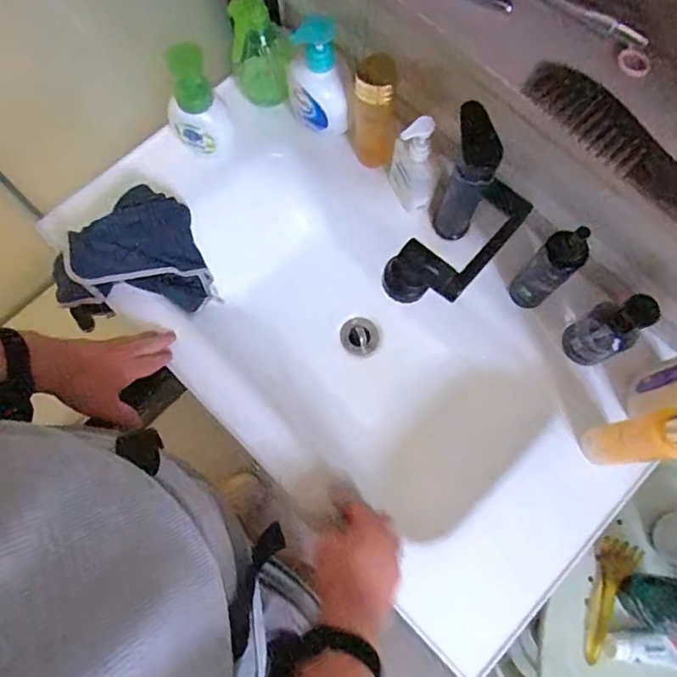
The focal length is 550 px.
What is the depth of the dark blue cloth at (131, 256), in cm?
74.9
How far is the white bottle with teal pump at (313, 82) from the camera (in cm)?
71.1
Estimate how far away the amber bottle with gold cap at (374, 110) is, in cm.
71.5
